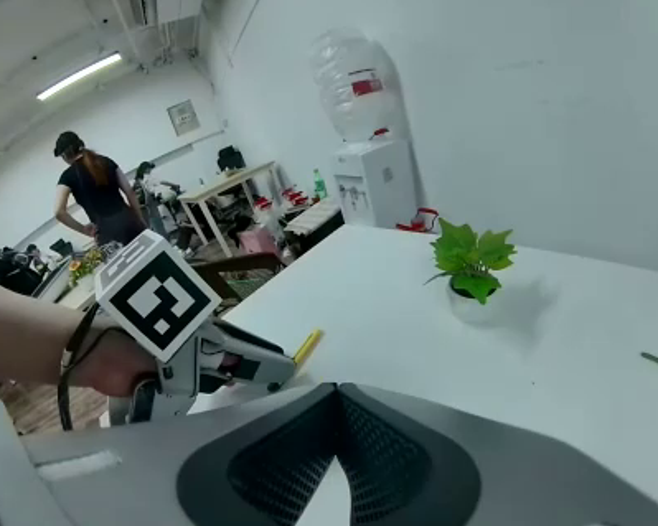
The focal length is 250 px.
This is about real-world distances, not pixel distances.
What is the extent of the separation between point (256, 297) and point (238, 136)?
4.139m

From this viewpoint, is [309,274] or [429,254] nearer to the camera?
[429,254]

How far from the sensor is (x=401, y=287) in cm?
34.6

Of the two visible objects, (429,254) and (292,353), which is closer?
(292,353)

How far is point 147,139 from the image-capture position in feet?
11.436

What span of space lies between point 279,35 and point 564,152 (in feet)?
6.168

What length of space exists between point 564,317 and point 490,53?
0.815 m

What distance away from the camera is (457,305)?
284 millimetres

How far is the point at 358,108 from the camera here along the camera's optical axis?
0.936m

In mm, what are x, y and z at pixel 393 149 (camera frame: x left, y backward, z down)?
(-276, -1008, -496)

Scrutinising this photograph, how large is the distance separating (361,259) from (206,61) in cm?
482.8

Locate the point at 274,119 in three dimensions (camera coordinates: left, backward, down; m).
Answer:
(0.536, -2.206, -1.384)

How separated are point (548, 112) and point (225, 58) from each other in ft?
11.568

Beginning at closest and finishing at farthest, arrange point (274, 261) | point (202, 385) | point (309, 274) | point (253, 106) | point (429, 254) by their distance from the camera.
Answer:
point (202, 385) < point (429, 254) < point (309, 274) < point (274, 261) < point (253, 106)

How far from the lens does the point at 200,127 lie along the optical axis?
390.5 cm

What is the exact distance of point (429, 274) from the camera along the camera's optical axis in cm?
35.1

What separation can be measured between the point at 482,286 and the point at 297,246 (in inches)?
50.39

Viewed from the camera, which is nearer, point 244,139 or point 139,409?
point 139,409

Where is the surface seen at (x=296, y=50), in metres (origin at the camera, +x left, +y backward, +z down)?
(0.234, -1.352, -1.400)

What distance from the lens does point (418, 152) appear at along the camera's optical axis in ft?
3.357

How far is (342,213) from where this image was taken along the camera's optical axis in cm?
144.9

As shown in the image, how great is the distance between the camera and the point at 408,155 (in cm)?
105.6

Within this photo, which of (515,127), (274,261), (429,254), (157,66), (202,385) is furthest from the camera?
(157,66)
